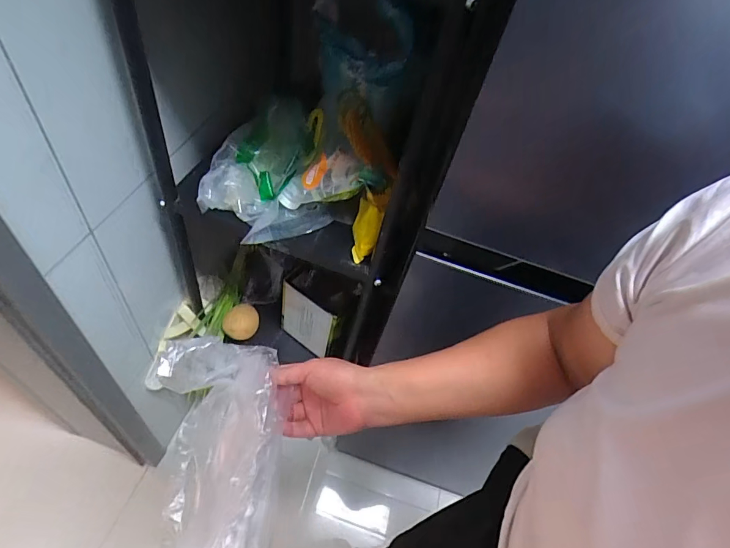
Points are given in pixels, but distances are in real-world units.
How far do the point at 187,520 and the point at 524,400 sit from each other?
1.029 feet

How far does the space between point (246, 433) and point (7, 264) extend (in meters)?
0.361

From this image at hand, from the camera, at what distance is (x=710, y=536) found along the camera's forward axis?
17.0 cm

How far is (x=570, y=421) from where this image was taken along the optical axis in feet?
0.966

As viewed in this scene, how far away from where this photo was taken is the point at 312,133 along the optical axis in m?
0.682

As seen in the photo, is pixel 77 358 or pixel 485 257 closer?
pixel 485 257

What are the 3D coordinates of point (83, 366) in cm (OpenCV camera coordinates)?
(-45.4, 14.8, 67.9)

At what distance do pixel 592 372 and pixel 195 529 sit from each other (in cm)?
34.1

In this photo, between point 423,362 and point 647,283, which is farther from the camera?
point 423,362

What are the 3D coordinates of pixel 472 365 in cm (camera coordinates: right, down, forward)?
(10.6, 9.0, 41.6)

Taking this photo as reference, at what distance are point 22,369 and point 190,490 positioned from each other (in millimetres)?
728

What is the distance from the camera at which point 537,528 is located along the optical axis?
11.42 inches

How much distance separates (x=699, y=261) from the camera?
0.778 feet

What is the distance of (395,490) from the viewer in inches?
47.02

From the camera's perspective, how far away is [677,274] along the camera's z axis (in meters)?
0.246

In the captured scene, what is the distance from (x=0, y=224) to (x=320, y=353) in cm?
63.1

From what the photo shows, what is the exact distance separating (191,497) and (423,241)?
367mm

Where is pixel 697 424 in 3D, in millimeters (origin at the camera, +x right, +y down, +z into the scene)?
(157, 71, 199)

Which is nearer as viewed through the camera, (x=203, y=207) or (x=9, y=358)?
(x=203, y=207)

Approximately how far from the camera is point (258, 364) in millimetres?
415

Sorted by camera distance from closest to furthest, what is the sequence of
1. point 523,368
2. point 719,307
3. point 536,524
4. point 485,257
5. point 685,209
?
1. point 719,307
2. point 685,209
3. point 536,524
4. point 523,368
5. point 485,257

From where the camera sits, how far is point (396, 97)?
0.638 metres

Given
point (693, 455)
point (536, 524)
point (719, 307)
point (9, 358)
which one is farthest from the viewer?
point (9, 358)
